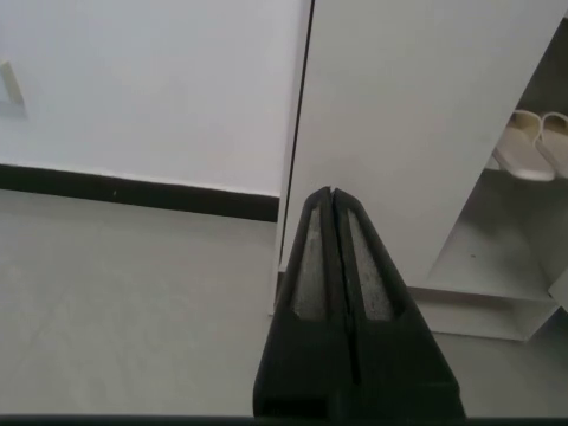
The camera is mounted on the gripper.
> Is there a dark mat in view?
nope
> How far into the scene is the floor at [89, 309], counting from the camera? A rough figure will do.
71 cm
